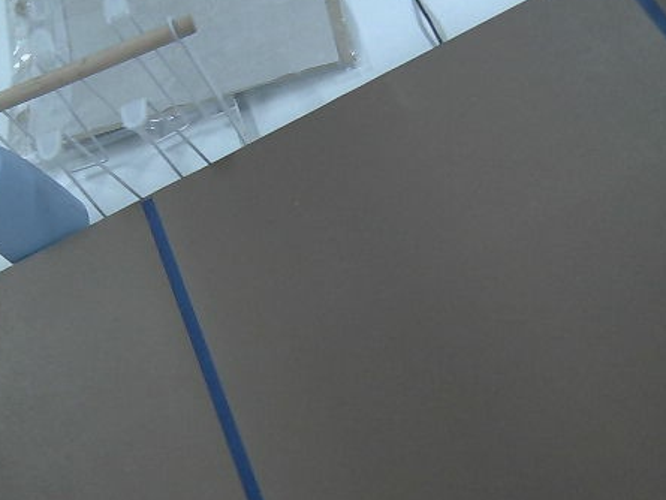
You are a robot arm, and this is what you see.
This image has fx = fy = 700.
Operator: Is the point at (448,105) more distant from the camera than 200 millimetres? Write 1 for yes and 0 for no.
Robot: 1
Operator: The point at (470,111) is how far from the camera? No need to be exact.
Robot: That's 52 centimetres.
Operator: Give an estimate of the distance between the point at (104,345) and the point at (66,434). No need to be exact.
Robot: Roughly 7 centimetres.
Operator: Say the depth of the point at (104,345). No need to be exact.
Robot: 52 centimetres from the camera.
